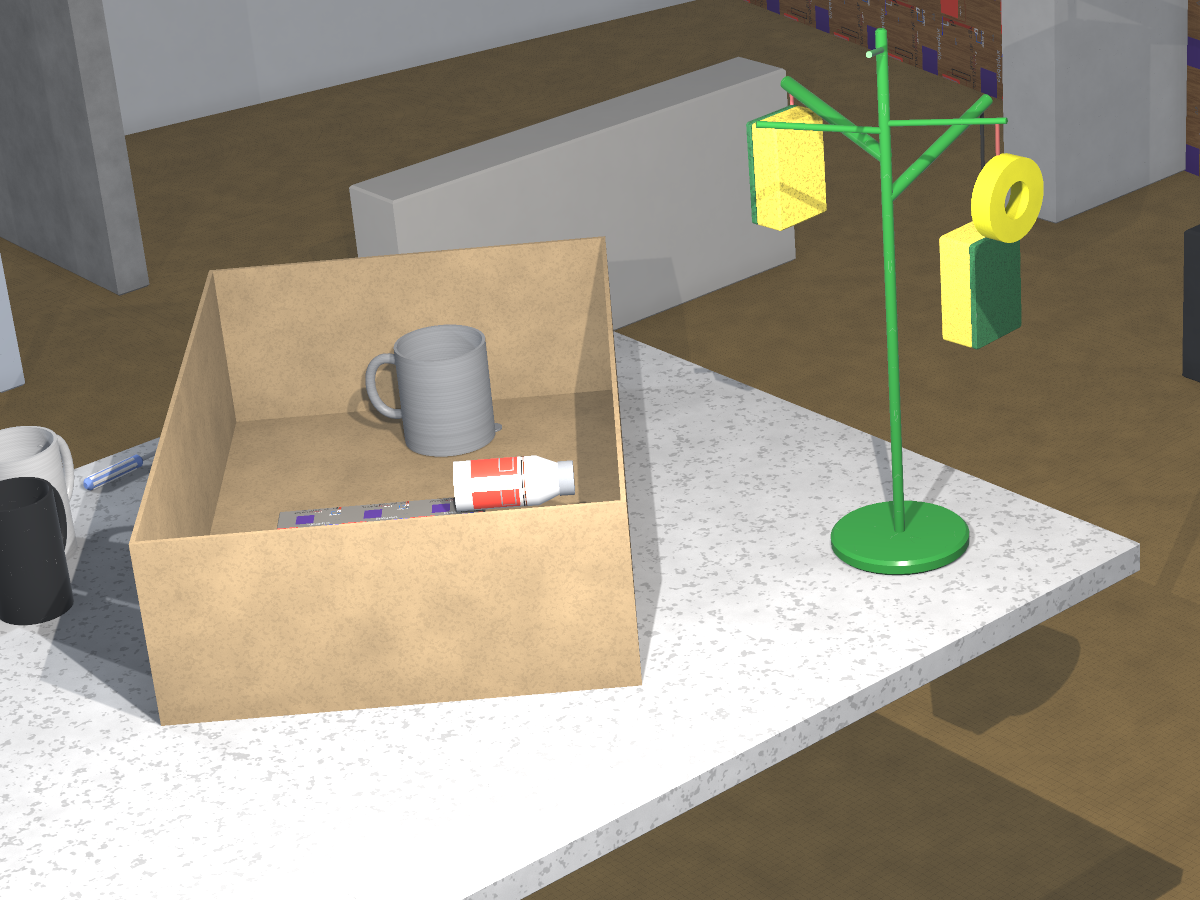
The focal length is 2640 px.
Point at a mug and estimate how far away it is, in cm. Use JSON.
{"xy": [440, 389], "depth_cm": 257.2}
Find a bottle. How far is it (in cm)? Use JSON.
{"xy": [510, 482], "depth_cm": 226.9}
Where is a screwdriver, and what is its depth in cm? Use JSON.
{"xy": [115, 471], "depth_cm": 262.2}
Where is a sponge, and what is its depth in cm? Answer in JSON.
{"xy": [979, 287], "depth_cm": 228.9}
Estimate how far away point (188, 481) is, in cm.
240.0
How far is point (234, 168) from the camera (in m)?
5.459
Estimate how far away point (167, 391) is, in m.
4.437
